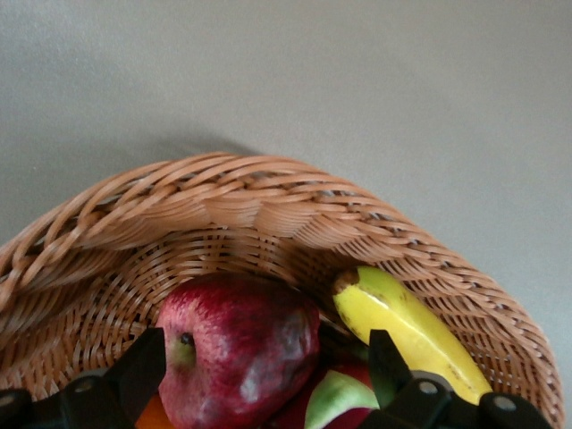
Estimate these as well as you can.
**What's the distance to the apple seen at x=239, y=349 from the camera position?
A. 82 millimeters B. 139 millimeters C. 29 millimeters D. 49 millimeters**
B. 139 millimeters

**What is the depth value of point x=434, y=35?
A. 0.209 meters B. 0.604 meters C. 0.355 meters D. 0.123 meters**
A. 0.209 meters

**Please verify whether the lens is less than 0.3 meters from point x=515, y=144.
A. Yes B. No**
A. Yes

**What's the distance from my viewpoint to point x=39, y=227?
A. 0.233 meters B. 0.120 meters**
B. 0.120 meters

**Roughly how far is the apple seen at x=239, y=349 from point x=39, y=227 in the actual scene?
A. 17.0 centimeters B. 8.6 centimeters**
B. 8.6 centimeters

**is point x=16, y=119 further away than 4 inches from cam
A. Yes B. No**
A. Yes

